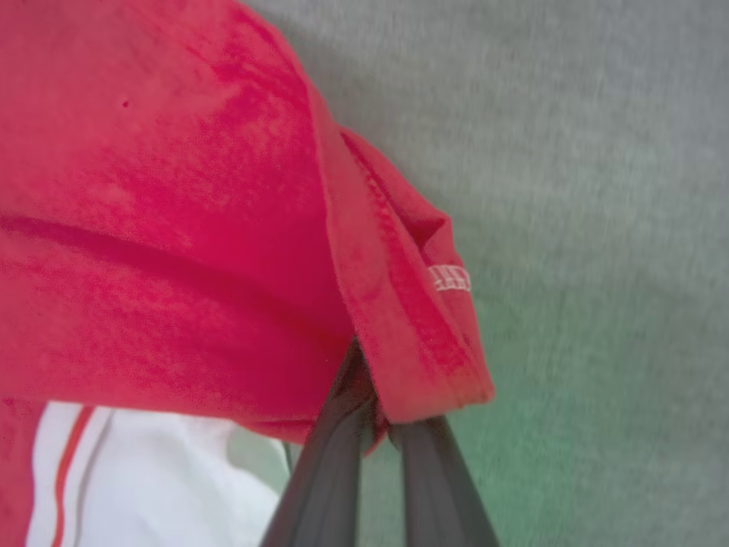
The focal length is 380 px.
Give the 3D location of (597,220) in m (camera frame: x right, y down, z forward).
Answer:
(0.080, -0.018, 0.126)

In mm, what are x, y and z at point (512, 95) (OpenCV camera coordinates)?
(51, -62, 127)

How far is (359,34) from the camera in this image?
5.06 inches

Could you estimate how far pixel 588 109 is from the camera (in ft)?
0.419

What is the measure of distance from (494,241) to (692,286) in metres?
0.073

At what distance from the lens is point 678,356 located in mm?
126

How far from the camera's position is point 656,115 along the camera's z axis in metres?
0.128

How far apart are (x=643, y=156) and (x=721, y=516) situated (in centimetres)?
13.3

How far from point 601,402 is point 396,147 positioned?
11.2cm

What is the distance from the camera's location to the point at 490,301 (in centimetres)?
12.6

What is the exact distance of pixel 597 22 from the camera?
0.425ft

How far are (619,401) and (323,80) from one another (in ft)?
0.491

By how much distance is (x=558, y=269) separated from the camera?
12.6cm

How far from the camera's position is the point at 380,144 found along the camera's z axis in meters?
0.126

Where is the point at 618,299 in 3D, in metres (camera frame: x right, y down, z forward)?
(0.087, 0.009, 0.126)

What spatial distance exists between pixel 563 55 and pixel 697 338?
111 mm

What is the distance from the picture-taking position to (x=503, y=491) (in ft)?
0.412

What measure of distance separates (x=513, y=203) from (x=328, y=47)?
0.272ft
